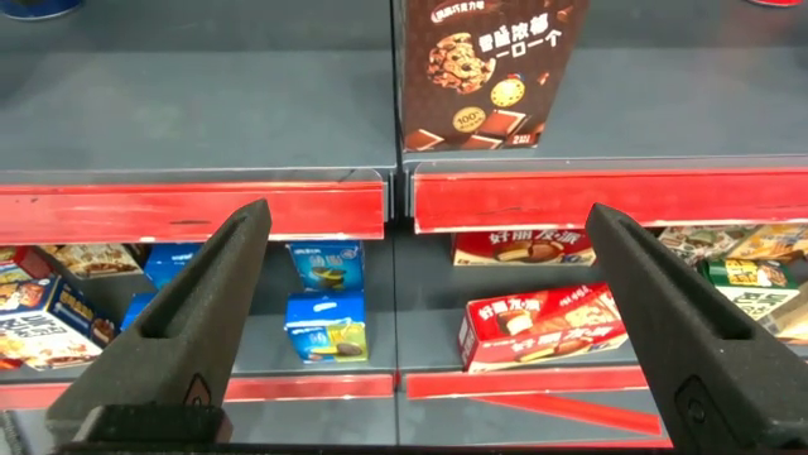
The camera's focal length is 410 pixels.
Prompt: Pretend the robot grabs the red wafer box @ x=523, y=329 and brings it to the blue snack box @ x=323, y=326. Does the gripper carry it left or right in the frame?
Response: left

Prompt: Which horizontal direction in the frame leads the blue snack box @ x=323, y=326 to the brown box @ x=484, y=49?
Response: right

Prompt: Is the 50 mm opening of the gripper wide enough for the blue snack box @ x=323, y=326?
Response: no

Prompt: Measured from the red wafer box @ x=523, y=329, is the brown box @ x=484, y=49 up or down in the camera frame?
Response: up

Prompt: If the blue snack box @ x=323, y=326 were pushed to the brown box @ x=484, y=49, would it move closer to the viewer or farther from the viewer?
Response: closer

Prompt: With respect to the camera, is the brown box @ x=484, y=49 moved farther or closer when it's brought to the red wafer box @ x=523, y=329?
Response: farther

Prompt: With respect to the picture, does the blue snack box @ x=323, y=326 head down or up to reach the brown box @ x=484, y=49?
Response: up

